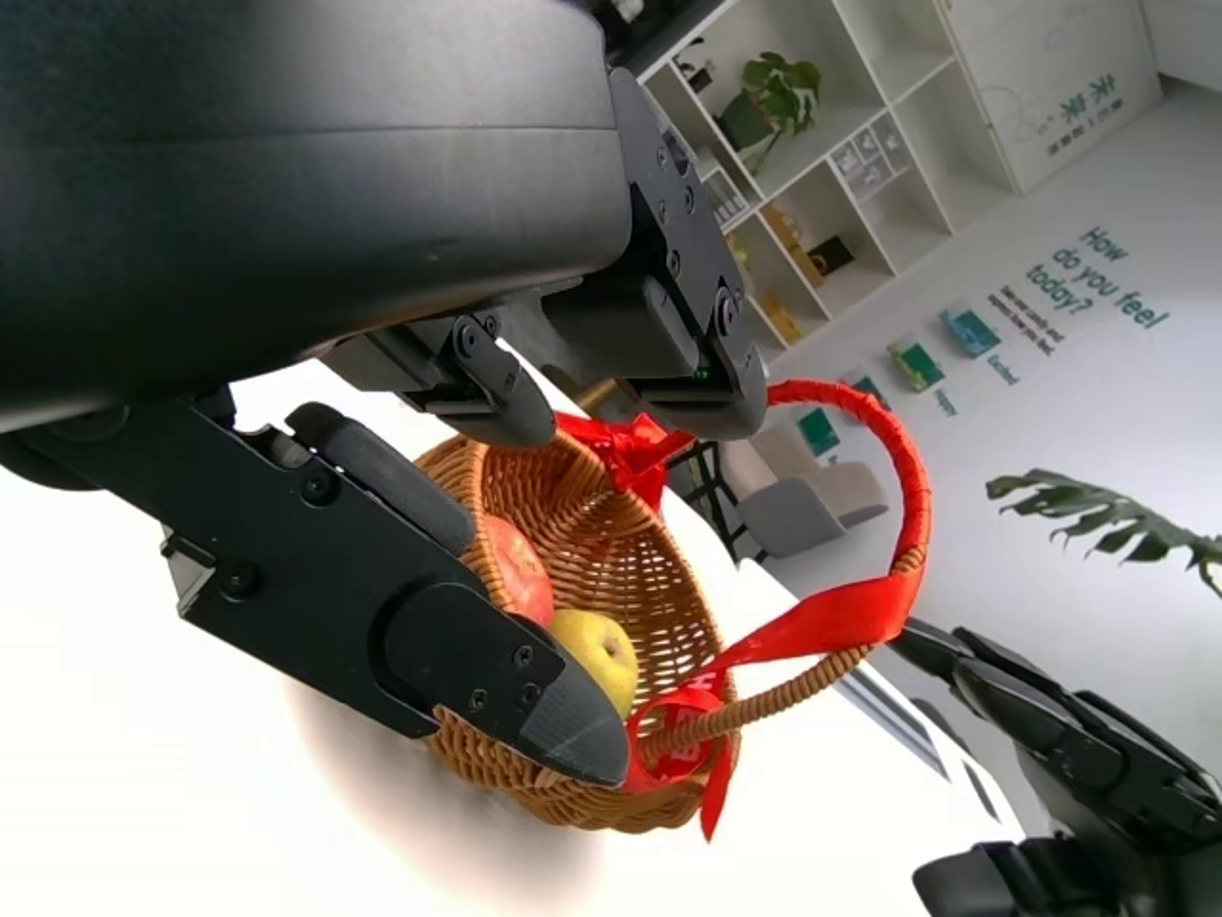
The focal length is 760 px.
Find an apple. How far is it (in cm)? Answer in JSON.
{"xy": [596, 640], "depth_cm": 32.6}
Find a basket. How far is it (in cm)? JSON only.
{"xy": [613, 562], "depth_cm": 39.7}
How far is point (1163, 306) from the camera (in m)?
2.84
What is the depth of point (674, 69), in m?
3.40
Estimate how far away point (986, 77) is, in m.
3.28
